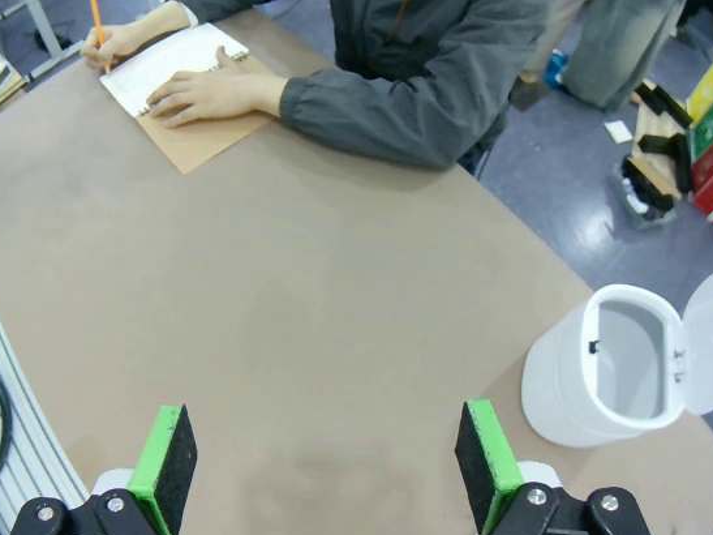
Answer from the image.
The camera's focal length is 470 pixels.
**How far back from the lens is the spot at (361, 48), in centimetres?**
I'd estimate 72 centimetres.

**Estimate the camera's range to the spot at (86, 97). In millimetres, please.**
Around 636 millimetres.

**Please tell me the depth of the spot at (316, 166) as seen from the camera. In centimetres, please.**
The depth is 60 centimetres.

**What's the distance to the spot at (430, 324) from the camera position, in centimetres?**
It's about 51 centimetres away.

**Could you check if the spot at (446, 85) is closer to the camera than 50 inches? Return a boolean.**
true

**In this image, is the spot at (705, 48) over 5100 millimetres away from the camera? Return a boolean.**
false

